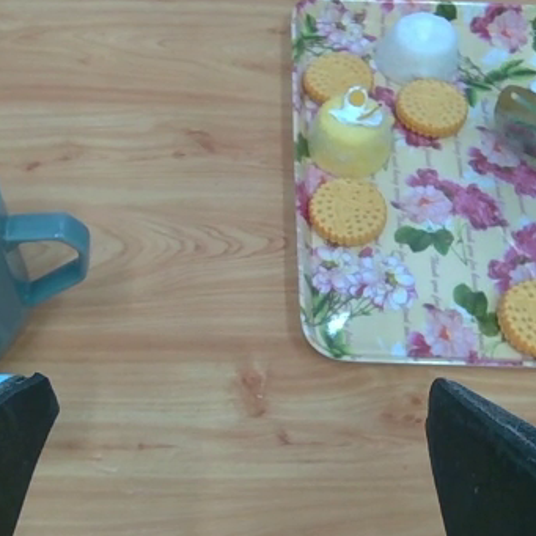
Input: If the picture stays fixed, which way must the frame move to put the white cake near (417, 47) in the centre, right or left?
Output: right
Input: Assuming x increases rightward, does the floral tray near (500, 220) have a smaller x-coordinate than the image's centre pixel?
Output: no
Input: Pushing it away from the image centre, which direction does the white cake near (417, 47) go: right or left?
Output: right
